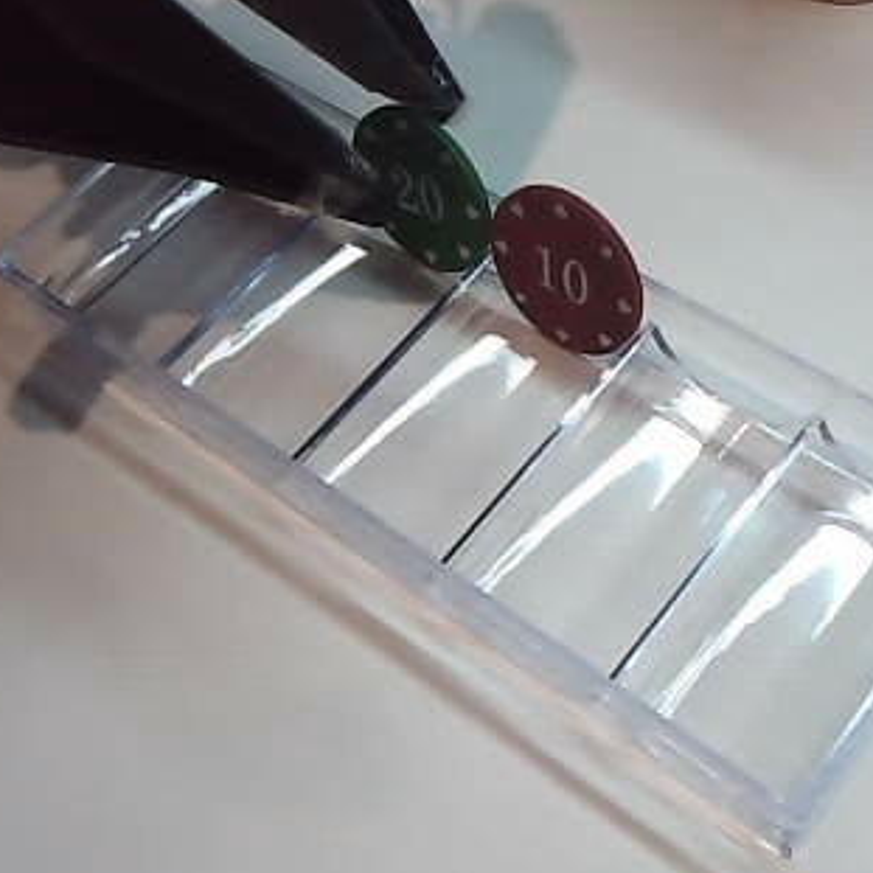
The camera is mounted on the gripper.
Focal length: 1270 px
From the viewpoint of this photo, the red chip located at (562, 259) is 0.257 metres away.
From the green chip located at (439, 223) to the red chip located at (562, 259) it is 0.034 metres.
